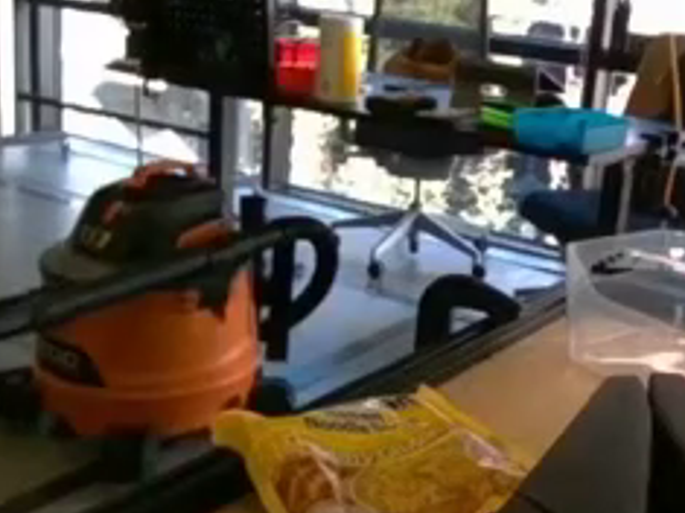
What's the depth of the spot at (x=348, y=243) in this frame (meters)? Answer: I'd estimate 3.854 m.
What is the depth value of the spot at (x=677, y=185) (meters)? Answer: Close to 2.489 m.
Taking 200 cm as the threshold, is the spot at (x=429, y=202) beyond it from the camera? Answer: Yes
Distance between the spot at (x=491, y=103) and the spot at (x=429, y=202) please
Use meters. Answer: About 1.692 m.
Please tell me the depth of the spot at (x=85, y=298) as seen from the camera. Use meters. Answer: About 1.954 m.
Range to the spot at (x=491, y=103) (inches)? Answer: 87.1 in or so.
